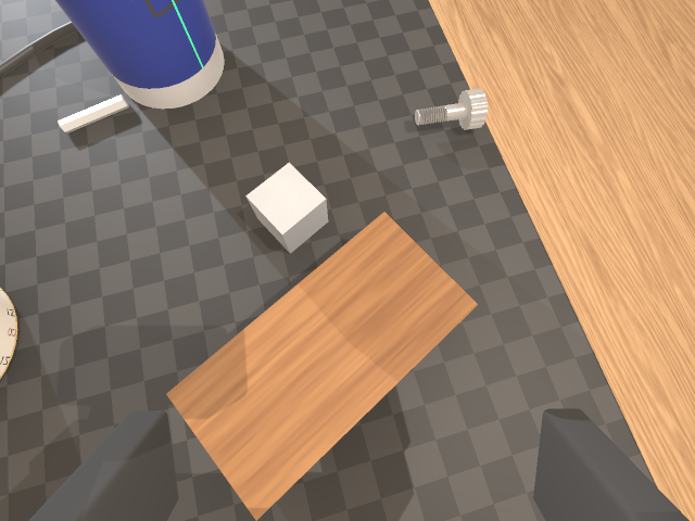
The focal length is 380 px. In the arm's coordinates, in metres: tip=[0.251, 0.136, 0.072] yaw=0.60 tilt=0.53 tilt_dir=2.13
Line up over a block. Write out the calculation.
Block: pixel (318, 360)
Spot straight below the gripper: (350, 423)
Offset right in the image ≈ -0.011 m
Offset up in the image ≈ 0.023 m
Image right, in the arm's axes = (cos(yaw), sin(yaw)) = (cos(0.60), sin(0.60)) = (0.825, 0.565)
Image up, in the arm's axes = (-sin(yaw), cos(yaw)) = (-0.565, 0.825)
Move = offset right * image right + offset up * image up = -0.011 * (0.825, 0.565) + 0.023 * (-0.565, 0.825) = (-0.022, 0.013) m
Goal = tip + move = (0.251, 0.136) + (-0.022, 0.013) = (0.229, 0.149) m
Length of the move = sqrt((-0.022)^2 + 0.013^2) = 0.026 m
Lined up already (within 0.02 m)? 0.026 >= 0.02, so no
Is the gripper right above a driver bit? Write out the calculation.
Driver bit: pixel (93, 114)
Spot straight below the gripper: (350, 423)
Offset right in the image ≈ -0.133 m
Offset up in the image ≈ 0.151 m
Image right, in the arm's axes = (cos(yaw), sin(yaw)) = (cos(0.60), sin(0.60)) = (0.825, 0.565)
Image up, in the arm's axes = (-sin(yaw), cos(yaw)) = (-0.565, 0.825)
Move = offset right * image right + offset up * image up = -0.133 * (0.825, 0.565) + 0.151 * (-0.565, 0.825) = (-0.195, 0.049) m
Goal = tip + move = (0.251, 0.136) + (-0.195, 0.049) = (0.056, 0.185) m
Length of the move = sqrt((-0.195)^2 + 0.049^2) = 0.201 m
Lined up (within 0.02 m)? 0.201 >= 0.02, so no
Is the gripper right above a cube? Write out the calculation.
Cube: pixel (289, 207)
Spot straight below the gripper: (350, 423)
Offset right in the image ≈ -0.026 m
Offset up in the image ≈ 0.088 m
Image right, in the arm's axes = (cos(yaw), sin(yaw)) = (cos(0.60), sin(0.60)) = (0.825, 0.565)
Image up, in the arm's axes = (-sin(yaw), cos(yaw)) = (-0.565, 0.825)
Move = offset right * image right + offset up * image up = -0.026 * (0.825, 0.565) + 0.088 * (-0.565, 0.825) = (-0.071, 0.058) m
Goal = tip + move = (0.251, 0.136) + (-0.071, 0.058) = (0.180, 0.194) m
Length of the move = sqrt((-0.071)^2 + 0.058^2) = 0.092 m
Lined up (within 0.02 m)? 0.092 >= 0.02, so no
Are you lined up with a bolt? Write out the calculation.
Bolt: pixel (464, 111)
Spot straight below the gripper: (350, 423)
Offset right in the image ≈ 0.059 m
Offset up in the image ≈ 0.147 m
Image right, in the arm's axes = (cos(yaw), sin(yaw)) = (cos(0.60), sin(0.60)) = (0.825, 0.565)
Image up, in the arm's axes = (-sin(yaw), cos(yaw)) = (-0.565, 0.825)
Move = offset right * image right + offset up * image up = 0.059 * (0.825, 0.565) + 0.147 * (-0.565, 0.825) = (-0.034, 0.155) m
Goal = tip + move = (0.251, 0.136) + (-0.034, 0.155) = (0.217, 0.291) m
Length of the move = sqrt((-0.034)^2 + 0.155^2) = 0.159 m
Lined up (within 0.02 m)? 0.159 >= 0.02, so no
